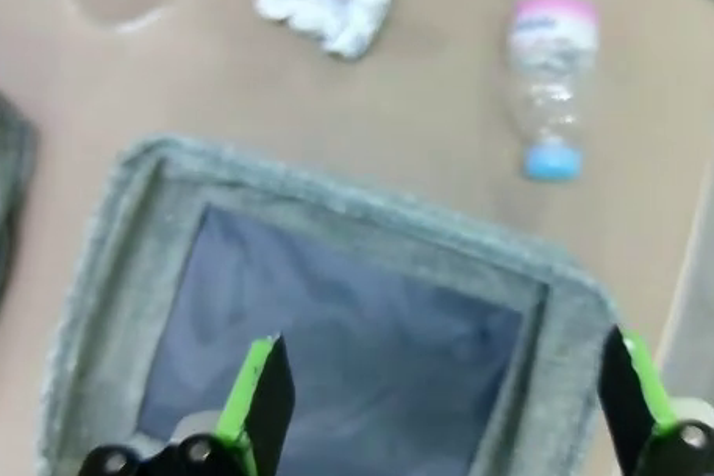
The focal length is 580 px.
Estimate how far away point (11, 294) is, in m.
0.323
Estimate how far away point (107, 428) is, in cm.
30.9
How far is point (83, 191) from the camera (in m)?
0.335
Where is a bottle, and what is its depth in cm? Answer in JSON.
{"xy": [556, 46], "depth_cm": 33.3}
